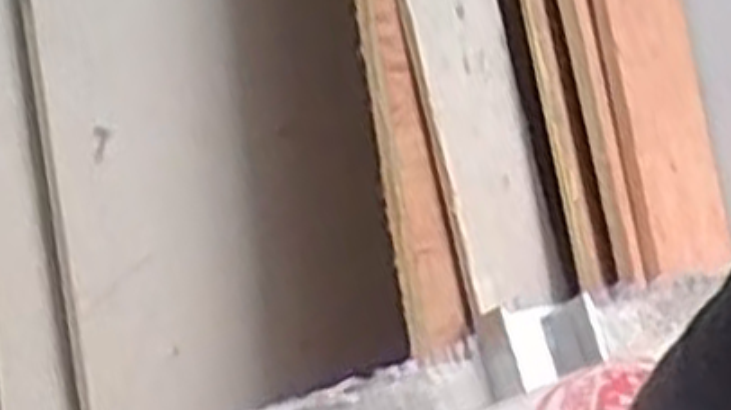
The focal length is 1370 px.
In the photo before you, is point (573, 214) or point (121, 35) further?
point (573, 214)

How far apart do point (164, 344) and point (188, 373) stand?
0.063ft

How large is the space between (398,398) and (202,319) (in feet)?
0.283

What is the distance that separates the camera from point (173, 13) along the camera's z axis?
0.524 metres

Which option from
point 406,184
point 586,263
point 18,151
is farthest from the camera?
point 586,263

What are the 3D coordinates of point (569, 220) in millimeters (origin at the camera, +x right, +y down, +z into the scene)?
(89, 7, 593)

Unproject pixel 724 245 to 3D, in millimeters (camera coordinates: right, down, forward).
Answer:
(170, 19, 641)

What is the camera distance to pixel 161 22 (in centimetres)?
51.8

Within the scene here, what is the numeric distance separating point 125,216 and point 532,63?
200 millimetres

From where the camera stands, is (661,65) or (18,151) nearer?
(18,151)

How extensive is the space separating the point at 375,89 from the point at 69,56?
110mm

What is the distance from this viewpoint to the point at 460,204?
21.06 inches

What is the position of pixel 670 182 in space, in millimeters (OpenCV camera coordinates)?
(140, -10, 625)

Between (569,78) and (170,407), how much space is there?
22.5 cm

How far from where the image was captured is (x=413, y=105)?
521 millimetres

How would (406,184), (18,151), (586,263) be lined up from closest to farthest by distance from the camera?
(18,151)
(406,184)
(586,263)

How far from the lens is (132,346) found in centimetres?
48.9

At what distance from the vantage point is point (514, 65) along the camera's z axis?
59.5cm

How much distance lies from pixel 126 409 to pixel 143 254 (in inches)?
2.26

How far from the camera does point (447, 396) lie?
52.0 cm

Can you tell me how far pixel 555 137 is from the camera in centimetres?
59.5

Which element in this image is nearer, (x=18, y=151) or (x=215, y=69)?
(x=18, y=151)

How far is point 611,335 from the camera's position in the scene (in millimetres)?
567
